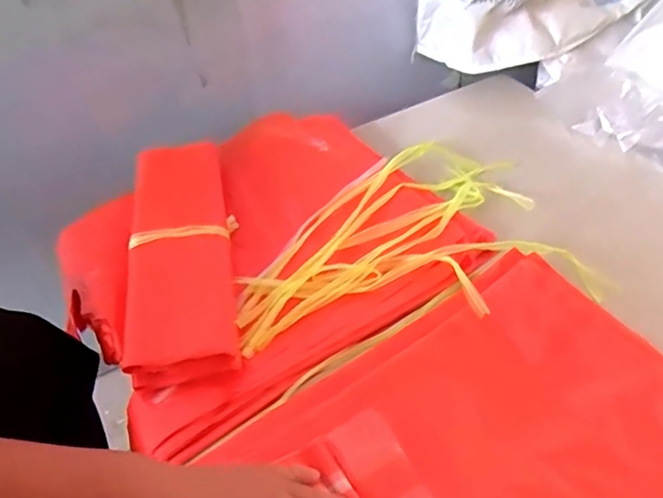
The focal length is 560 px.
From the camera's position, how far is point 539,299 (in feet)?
1.932

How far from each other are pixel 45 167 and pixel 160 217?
1.410ft

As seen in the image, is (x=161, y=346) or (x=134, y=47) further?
(x=134, y=47)

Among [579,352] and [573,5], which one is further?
[573,5]

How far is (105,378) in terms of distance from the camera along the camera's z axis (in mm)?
1084

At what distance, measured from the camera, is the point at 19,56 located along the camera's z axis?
801 mm

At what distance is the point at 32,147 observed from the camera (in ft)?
3.277

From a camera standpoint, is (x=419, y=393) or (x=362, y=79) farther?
(x=362, y=79)

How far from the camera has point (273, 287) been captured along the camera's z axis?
657 mm

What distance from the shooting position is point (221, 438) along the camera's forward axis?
545 millimetres

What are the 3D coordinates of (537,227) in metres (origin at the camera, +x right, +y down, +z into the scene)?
(0.315, -0.033, 0.854)

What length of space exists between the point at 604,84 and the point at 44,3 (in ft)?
2.497

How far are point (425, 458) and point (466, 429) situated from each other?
5.0 cm

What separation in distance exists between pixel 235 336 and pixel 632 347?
15.99 inches

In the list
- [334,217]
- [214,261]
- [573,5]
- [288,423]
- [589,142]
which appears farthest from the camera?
[573,5]

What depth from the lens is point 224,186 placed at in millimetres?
788

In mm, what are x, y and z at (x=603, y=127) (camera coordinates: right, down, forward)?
(407, -182, 836)

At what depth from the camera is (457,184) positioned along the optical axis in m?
0.786

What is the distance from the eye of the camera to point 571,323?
1.880ft

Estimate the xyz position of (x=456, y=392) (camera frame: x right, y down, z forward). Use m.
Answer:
(0.122, 0.140, 0.545)

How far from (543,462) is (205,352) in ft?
1.109

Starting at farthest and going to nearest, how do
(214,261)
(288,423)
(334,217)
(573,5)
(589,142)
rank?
(573,5)
(589,142)
(334,217)
(214,261)
(288,423)

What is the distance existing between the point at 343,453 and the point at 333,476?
0.021 m
